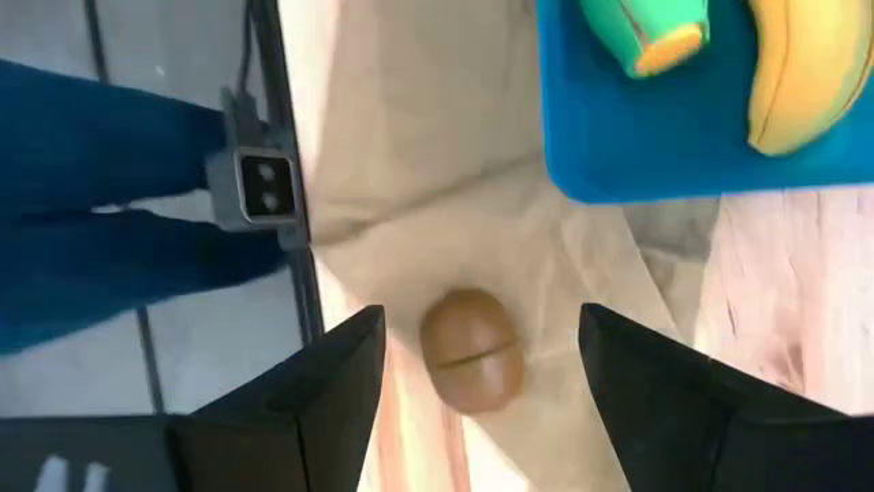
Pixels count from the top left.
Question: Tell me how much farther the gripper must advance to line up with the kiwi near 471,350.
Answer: 10 cm.

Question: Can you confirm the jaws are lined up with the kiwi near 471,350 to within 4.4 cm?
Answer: no

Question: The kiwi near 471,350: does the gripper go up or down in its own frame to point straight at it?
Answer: Down.

